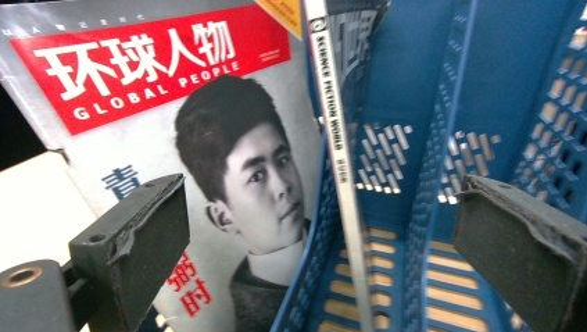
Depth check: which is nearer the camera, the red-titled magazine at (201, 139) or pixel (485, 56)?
red-titled magazine at (201, 139)

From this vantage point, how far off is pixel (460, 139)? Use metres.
0.305

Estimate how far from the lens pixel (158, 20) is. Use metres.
0.188

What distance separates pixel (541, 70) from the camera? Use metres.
0.255

